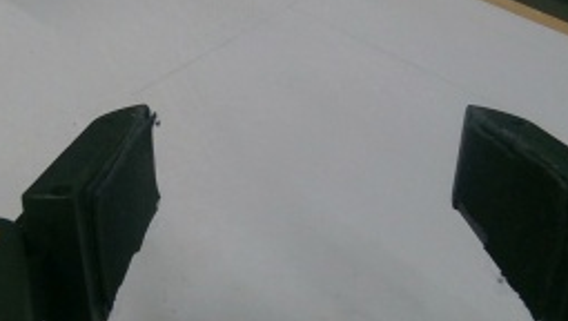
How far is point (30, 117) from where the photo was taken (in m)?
0.178

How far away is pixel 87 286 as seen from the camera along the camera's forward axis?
0.072 meters

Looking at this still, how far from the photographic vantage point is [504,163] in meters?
0.084

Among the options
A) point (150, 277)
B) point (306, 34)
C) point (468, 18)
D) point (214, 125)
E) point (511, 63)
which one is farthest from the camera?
point (468, 18)

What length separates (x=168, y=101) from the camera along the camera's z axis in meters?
0.203

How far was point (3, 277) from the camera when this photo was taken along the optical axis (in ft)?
0.197

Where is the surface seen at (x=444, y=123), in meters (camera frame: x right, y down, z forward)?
(0.079, -0.018, 0.241)

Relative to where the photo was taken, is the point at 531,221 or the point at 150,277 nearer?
the point at 531,221

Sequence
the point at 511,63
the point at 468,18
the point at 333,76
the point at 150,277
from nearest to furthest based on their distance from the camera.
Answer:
the point at 150,277 < the point at 333,76 < the point at 511,63 < the point at 468,18

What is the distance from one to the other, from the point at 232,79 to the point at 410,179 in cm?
9.2

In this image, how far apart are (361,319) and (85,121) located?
122 mm

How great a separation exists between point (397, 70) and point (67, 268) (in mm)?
229

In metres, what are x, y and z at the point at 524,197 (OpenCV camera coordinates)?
(0.039, 0.006, 0.080)

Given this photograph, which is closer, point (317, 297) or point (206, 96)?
point (317, 297)

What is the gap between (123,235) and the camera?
85 millimetres

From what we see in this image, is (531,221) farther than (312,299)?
No

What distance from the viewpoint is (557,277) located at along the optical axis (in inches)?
2.90

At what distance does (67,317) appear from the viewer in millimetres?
73

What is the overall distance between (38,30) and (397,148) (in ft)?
0.570

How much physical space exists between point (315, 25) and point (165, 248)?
179 mm

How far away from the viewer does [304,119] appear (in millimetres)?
216

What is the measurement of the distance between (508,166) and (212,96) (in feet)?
0.493

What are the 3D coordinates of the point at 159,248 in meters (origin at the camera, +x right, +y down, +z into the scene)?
(-0.039, 0.027, 0.152)
